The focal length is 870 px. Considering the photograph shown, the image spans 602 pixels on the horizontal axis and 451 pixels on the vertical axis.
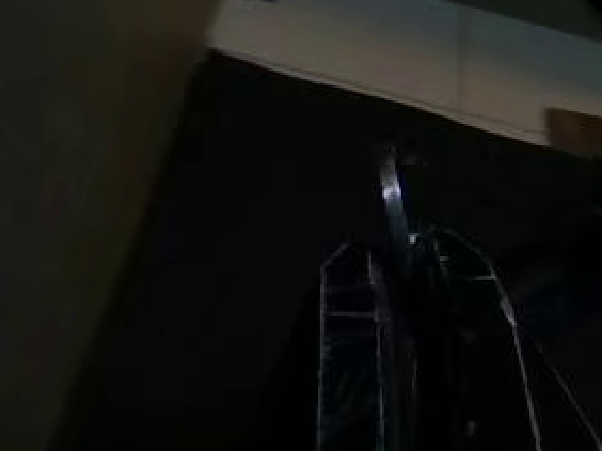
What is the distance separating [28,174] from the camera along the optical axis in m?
0.498

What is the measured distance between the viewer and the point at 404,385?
0.078 metres

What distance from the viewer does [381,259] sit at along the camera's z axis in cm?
9.7

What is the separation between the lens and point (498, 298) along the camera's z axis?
0.088 meters

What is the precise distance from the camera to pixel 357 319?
0.084 metres

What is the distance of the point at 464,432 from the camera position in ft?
0.235

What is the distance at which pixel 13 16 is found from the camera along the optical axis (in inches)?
15.95

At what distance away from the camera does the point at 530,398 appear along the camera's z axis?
2.99 inches

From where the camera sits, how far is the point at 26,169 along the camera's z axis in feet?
1.614
